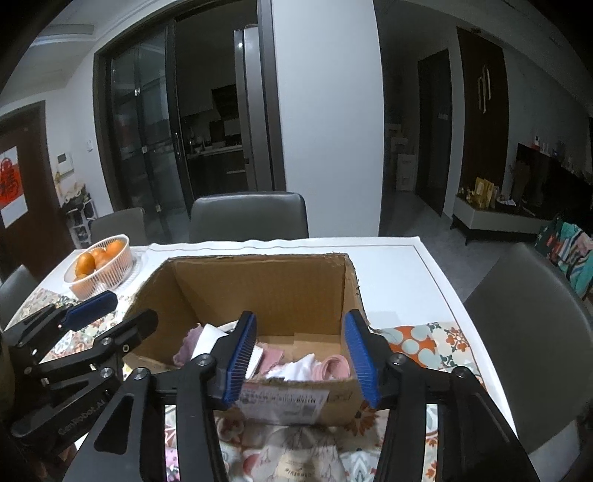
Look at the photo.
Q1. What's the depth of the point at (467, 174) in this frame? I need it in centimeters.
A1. 178.1cm

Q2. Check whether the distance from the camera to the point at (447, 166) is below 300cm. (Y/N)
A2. Y

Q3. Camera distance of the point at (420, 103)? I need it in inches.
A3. 95.3in

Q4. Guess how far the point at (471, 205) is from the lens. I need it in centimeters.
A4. 166.0cm

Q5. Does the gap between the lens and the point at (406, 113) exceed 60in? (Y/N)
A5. Y

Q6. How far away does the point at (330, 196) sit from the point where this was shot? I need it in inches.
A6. 53.3in

